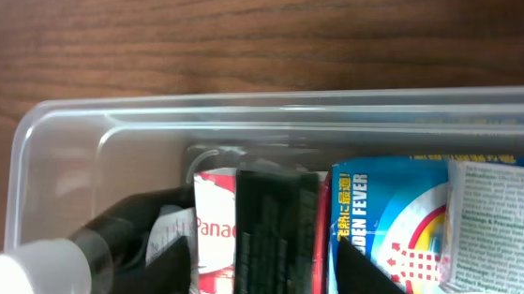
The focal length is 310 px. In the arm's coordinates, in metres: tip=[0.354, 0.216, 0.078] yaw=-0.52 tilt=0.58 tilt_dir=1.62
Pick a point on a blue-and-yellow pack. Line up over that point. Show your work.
Blue-and-yellow pack: pixel (389, 188)
Spot straight below the gripper: (313, 216)
Offset right in the image ≈ 0.039 m
Offset up in the image ≈ 0.020 m
Image right, in the arm's axes = (cos(yaw), sin(yaw)) = (cos(-0.52), sin(-0.52)) = (0.868, -0.497)
Image up, in the arm's axes = (-sin(yaw), cos(yaw)) = (0.497, 0.868)
Move = offset right * image right + offset up * image up = 0.039 * (0.868, -0.497) + 0.020 * (0.497, 0.868) = (0.044, -0.002) m
New position = tip + move = (0.354, 0.216) + (0.044, -0.002) = (0.398, 0.214) m
Distance to move = sqrt(0.044^2 + (-0.002)^2) = 0.044 m
Lined up before the move (within 0.02 m)? 0.044 >= 0.02, so no
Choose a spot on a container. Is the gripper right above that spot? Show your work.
Container: pixel (103, 150)
Spot straight below the gripper: (313, 216)
Offset right in the image ≈ -0.089 m
Offset up in the image ≈ 0.037 m
Image right, in the arm's axes = (cos(yaw), sin(yaw)) = (cos(-0.52), sin(-0.52)) = (0.868, -0.497)
Image up, in the arm's axes = (-sin(yaw), cos(yaw)) = (0.497, 0.868)
Move = offset right * image right + offset up * image up = -0.089 * (0.868, -0.497) + 0.037 * (0.497, 0.868) = (-0.059, 0.076) m
New position = tip + move = (0.354, 0.216) + (-0.059, 0.076) = (0.295, 0.292) m
Distance to move = sqrt((-0.059)^2 + 0.076^2) = 0.096 m
Lined up (within 0.02 m)? 0.096 >= 0.02, so no
